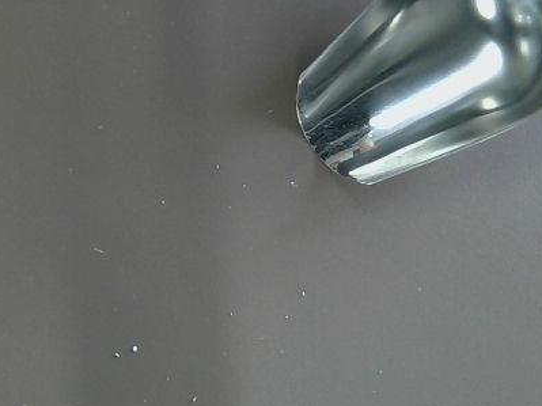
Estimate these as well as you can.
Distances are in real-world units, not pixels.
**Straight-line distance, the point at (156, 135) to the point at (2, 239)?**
Approximately 11.0 centimetres.

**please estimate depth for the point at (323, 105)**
Somewhere near 34.1 centimetres.

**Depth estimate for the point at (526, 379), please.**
Roughly 35.7 centimetres from the viewpoint.

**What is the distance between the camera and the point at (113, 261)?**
About 36.2 centimetres.

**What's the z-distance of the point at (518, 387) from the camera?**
35.8 centimetres or so.

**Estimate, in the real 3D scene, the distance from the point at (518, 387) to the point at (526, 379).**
Estimated: 0.6 centimetres.

